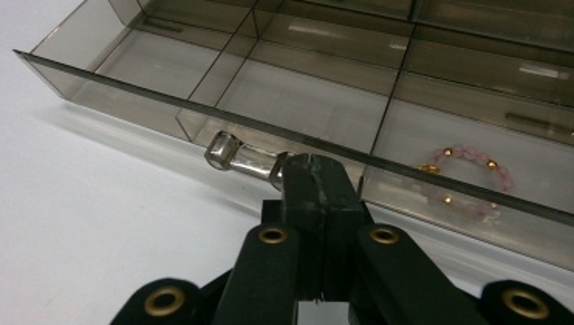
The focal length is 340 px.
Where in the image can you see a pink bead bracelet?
(464, 175)

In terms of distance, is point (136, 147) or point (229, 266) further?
point (136, 147)

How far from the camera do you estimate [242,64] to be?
16.5 cm

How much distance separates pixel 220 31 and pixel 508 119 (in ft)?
0.462

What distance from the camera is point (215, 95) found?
0.157 meters

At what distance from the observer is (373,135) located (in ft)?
0.451

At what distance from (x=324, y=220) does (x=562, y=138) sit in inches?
4.40

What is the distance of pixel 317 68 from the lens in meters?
0.158

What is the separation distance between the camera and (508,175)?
0.123m

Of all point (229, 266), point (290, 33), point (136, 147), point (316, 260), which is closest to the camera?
point (316, 260)

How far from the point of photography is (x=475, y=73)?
0.146 m

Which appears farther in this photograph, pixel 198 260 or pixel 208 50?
pixel 208 50

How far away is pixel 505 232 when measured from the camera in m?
0.098

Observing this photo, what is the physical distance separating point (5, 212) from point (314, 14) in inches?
6.65

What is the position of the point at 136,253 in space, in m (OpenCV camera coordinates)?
(-0.055, 0.033, 0.123)

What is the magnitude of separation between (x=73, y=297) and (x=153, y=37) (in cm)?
13.4

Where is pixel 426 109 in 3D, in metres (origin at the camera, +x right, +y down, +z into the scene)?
(0.058, -0.022, 0.141)

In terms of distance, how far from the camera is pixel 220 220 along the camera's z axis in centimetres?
12.6
